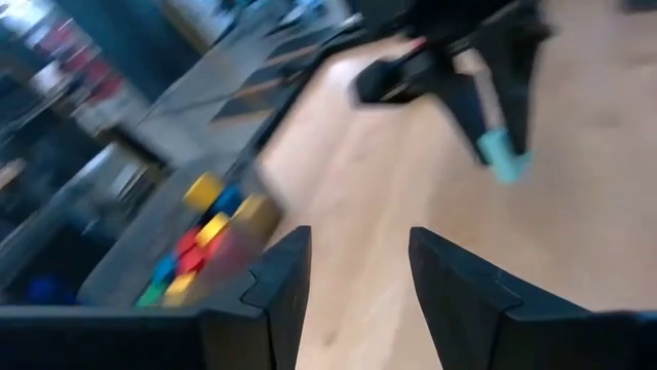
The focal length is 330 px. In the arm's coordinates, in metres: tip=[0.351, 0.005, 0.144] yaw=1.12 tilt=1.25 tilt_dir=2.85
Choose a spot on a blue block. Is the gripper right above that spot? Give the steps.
Blue block: at (509, 164)
Where the gripper would land: below the picture
Gap right in the picture ≈ 0.077 m
Gap up in the picture ≈ 0.101 m
Picture right, in the arm's axes = (cos(yaw), sin(yaw)) = (cos(1.12), sin(1.12)) = (0.436, 0.900)
Picture up, in the arm's axes = (-sin(yaw), cos(yaw)) = (-0.900, 0.436)
Move = gap right × picture right + gap up × picture up = 0.077 × (0.436, 0.900) + 0.101 × (-0.900, 0.436) = (-0.057, 0.113) m
Goal = tip + move = (0.351, 0.005) + (-0.057, 0.113) = (0.294, 0.118) m
Distance to move = √((-0.057)² + 0.113²) = 0.127 m
Lined up (within 0.02 m)? 0.127 ≥ 0.02, so no
